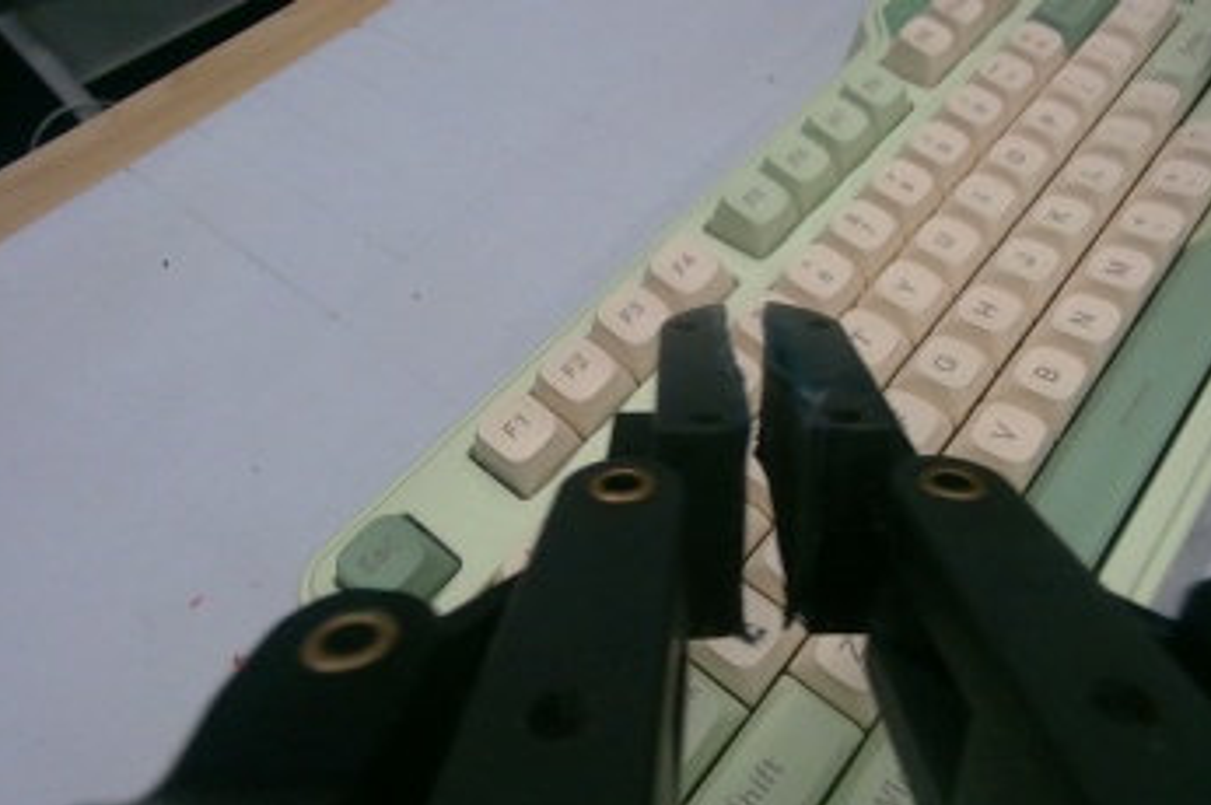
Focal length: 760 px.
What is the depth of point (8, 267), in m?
0.282
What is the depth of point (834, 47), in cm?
29.8
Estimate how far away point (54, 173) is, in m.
0.345
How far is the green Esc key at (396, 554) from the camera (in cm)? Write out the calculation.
Physical span: about 2.2 cm
Edges: (346, 546), (460, 565)
Span in pixels = sqrt((460 - 346)^2 + (565 - 546)^2) = 116 px
Distance = focal length * physical span / span in pixels = 760 * 2.2 / 116 = 14.4 cm
